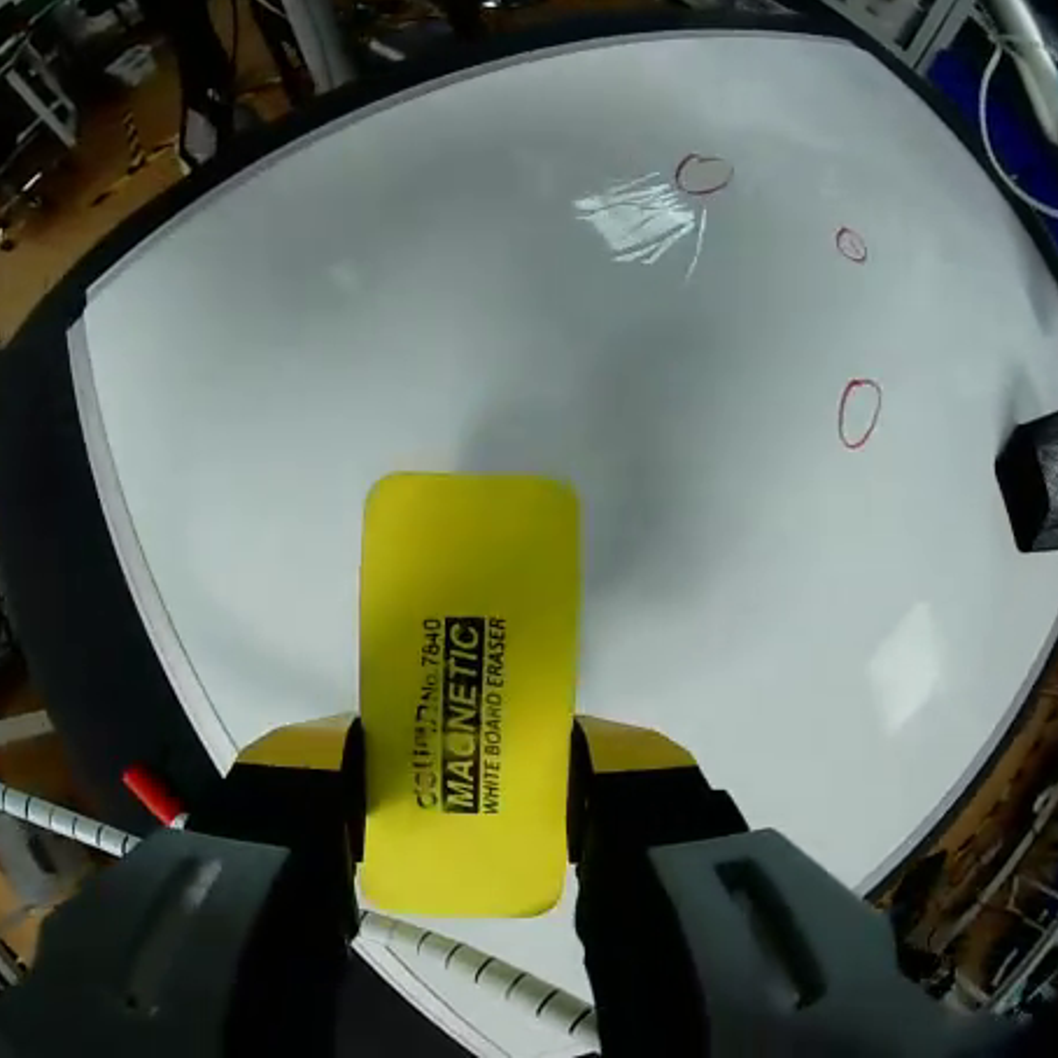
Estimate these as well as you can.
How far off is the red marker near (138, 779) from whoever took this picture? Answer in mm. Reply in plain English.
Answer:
The camera is 191mm from the red marker near (138, 779).
